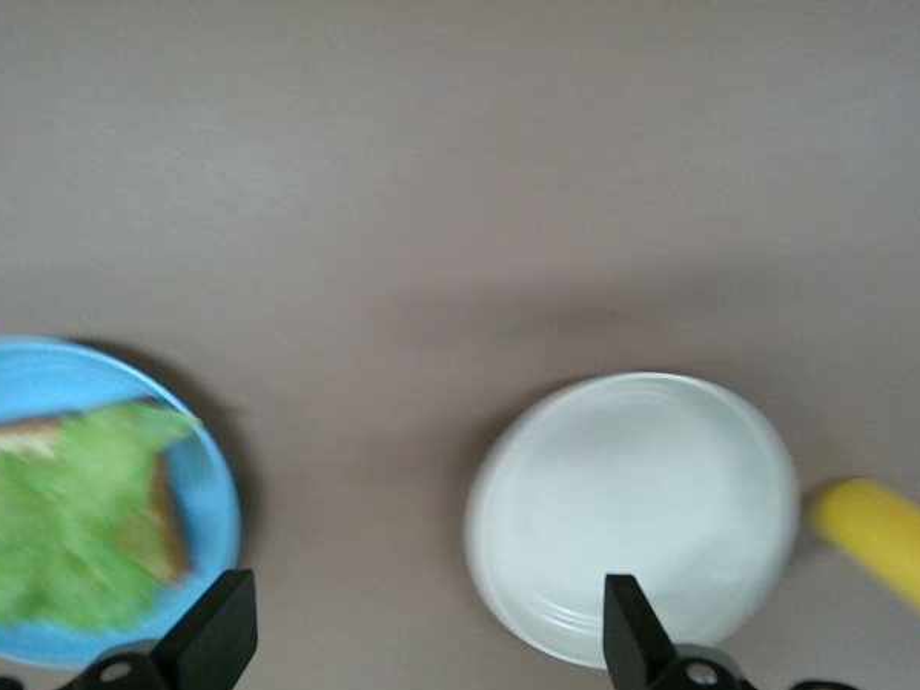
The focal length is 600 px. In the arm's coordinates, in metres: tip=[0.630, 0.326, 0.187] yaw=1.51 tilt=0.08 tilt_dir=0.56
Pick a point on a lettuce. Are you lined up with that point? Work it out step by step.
Lettuce: pixel (52, 510)
Going straight down, the gripper lands at: (438, 414)
Gap right in the image ≈ -0.201 m
Gap up in the image ≈ -0.035 m
Image right, in the arm's axes = (cos(yaw), sin(yaw)) = (cos(1.51), sin(1.51)) = (0.061, 0.998)
Image up, in the arm's axes = (-sin(yaw), cos(yaw)) = (-0.998, 0.061)
Move = gap right × image right + gap up × image up = -0.201 × (0.061, 0.998) + (-0.035) × (-0.998, 0.061) = (0.023, -0.203) m
Goal = tip + move = (0.630, 0.326) + (0.023, -0.203) = (0.653, 0.123) m
Length of the move = √(0.023² + (-0.203)²) = 0.204 m
Lined up (within 0.02 m)? 0.204 ≥ 0.02, so no
